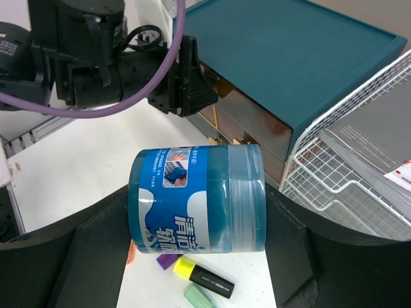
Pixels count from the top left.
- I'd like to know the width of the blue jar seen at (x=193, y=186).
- Approx. 6.6 centimetres
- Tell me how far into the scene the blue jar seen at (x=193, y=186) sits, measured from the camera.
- Approx. 11.9 centimetres
